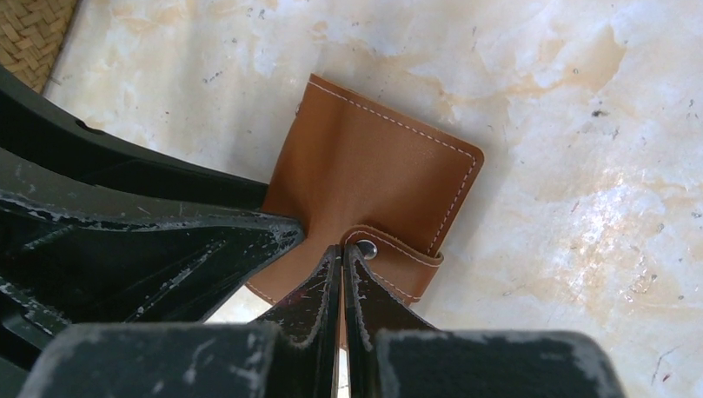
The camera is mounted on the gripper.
Does the spot at (440, 82) sit beyond the 7 centimetres mark from the camera?
Yes.
depth from camera for the spot at (230, 146)
A rough figure will do.
19 centimetres.
Say which is more distant from the camera: the spot at (358, 125) or the spot at (162, 81).
The spot at (162, 81).
Can you tell me whether the spot at (494, 109) or the spot at (42, 37) is closer to the camera?
The spot at (494, 109).
Distance of the spot at (440, 82) relative to the spot at (162, 81)? A rough figure will do.
15 centimetres.
